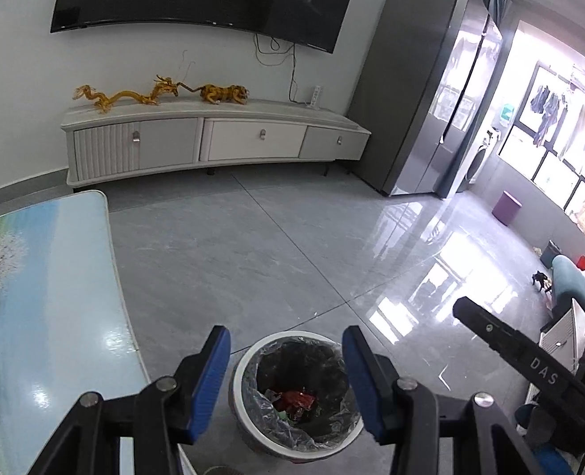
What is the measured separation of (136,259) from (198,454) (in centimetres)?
68.0

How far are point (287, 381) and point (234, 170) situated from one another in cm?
131.3

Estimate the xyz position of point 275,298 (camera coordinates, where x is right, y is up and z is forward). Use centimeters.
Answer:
(-5.9, -20.6, 91.2)

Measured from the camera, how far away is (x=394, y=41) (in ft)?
4.76

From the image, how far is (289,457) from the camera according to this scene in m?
0.31

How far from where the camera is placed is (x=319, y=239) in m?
1.25

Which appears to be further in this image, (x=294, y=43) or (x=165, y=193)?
(x=294, y=43)

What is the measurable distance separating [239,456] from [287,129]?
4.784 feet

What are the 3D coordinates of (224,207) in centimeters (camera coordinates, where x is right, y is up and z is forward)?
(-32.1, 14.6, 125.7)

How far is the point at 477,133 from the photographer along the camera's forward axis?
1969 millimetres

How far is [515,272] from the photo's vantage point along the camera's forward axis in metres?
1.79

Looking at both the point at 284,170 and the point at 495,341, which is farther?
the point at 284,170

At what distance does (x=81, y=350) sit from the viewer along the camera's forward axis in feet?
0.61

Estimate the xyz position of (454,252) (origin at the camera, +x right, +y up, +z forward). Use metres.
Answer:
(1.094, -0.083, 1.608)

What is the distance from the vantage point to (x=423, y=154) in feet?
5.78

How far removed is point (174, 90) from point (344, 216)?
111.2 centimetres

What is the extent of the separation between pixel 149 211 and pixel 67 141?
0.50m

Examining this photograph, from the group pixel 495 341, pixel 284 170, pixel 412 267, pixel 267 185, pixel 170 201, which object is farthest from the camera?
pixel 284 170

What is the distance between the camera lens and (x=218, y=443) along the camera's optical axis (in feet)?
1.61

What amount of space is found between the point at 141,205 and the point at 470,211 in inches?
117.96

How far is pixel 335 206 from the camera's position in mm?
1563

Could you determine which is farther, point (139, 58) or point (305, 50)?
point (305, 50)

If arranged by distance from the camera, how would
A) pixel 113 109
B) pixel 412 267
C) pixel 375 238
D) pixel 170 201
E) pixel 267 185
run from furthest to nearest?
pixel 267 185 > pixel 375 238 > pixel 412 267 > pixel 170 201 > pixel 113 109
